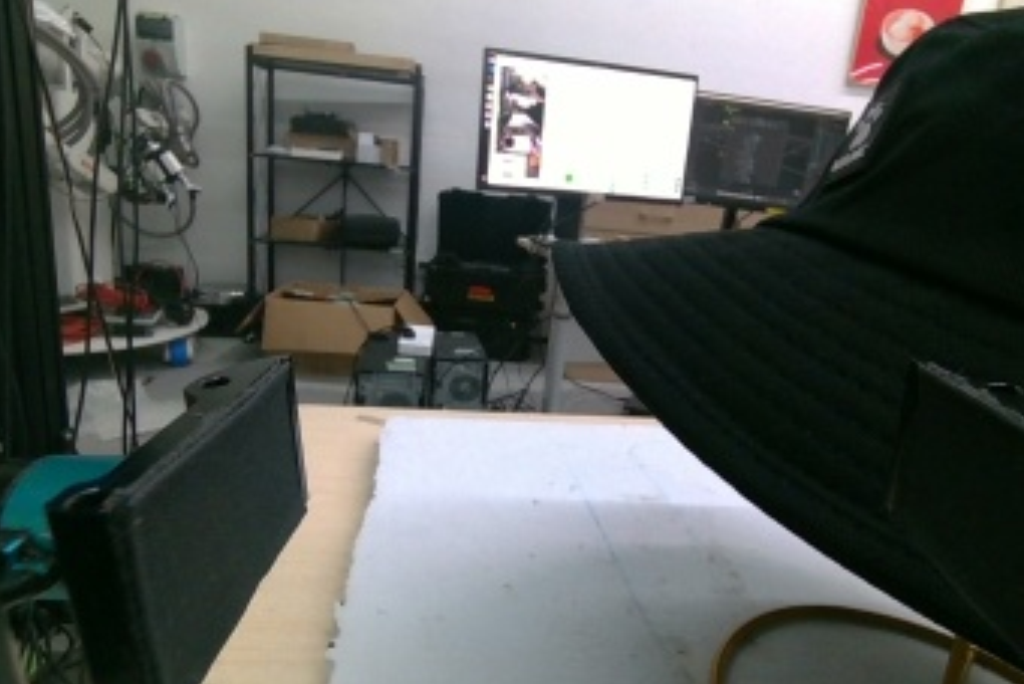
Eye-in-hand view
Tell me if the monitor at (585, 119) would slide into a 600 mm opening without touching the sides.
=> Yep
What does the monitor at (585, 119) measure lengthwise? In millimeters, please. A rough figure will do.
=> 598
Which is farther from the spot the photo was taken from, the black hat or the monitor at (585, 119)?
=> monitor
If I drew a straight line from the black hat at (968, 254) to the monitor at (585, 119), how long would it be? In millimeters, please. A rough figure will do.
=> 1780
